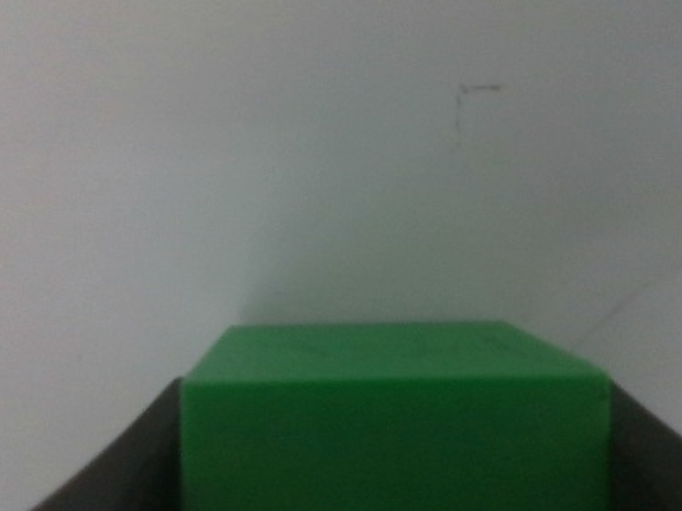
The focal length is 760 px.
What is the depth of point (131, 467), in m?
0.088
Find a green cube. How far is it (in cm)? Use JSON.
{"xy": [405, 432], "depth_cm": 9.6}
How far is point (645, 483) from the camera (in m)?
0.085
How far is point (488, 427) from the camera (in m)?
0.097
